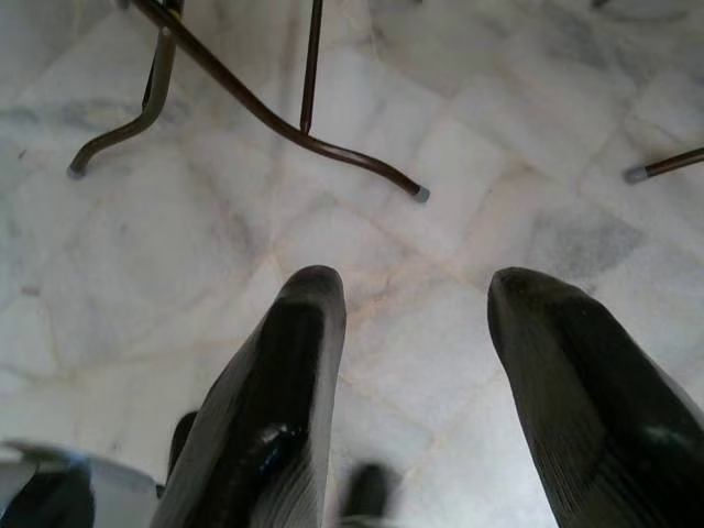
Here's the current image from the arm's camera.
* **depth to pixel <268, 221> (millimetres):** 773
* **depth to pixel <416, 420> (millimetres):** 648
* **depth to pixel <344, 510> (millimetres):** 609
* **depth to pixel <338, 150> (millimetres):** 673
